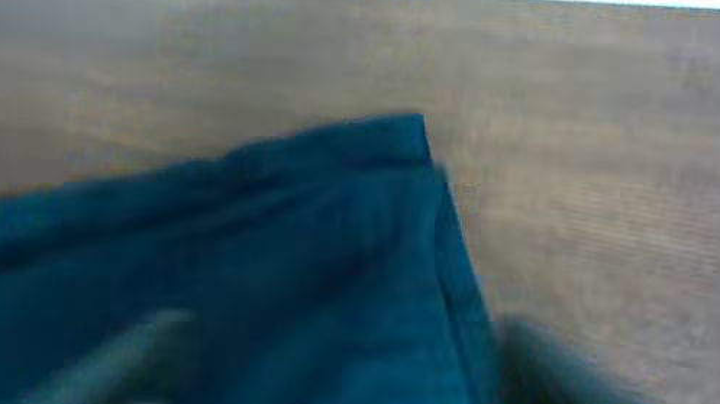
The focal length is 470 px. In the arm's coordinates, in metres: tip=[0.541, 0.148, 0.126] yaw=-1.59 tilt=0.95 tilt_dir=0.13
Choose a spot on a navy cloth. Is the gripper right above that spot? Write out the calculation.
Navy cloth: pixel (291, 238)
Where the gripper would land: (395, 383)
Gap right in the picture ≈ -0.052 m
Gap up in the picture ≈ 0.070 m
Picture right, in the arm's axes = (cos(yaw), sin(yaw)) = (cos(-1.59), sin(-1.59)) = (-0.019, -1.000)
Picture up, in the arm's axes = (-sin(yaw), cos(yaw)) = (1.000, -0.019)
Move = gap right * picture right + gap up * picture up = -0.052 * (-0.019, -1.000) + 0.070 * (1.000, -0.019) = (0.071, 0.051) m
New position = tip + move = (0.541, 0.148) + (0.071, 0.051) = (0.612, 0.199) m
Length of the move = sqrt(0.071^2 + 0.051^2) = 0.087 m
Lined up (within 0.02 m)? 0.087 >= 0.02, so no
